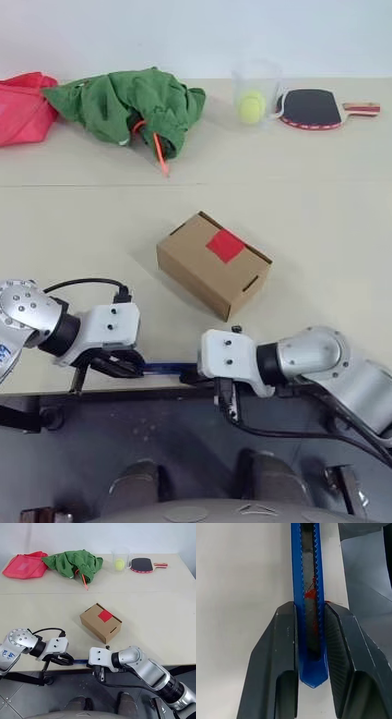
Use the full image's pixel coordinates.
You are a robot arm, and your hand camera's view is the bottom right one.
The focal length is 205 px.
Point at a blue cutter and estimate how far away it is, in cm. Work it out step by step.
Location: (308, 579)
Opposite edges: (292, 580), (322, 578)
Apparent size = √((322 − 292)² + (580 − 578)²) = 30 px
Physical size ≈ 1.5 cm
Depth = focal length × physical size ÷ apparent size = 205 × 1.5 ÷ 30 = 10.2 cm
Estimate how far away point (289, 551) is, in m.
0.108
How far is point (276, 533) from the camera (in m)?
0.110
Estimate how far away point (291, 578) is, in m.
0.104
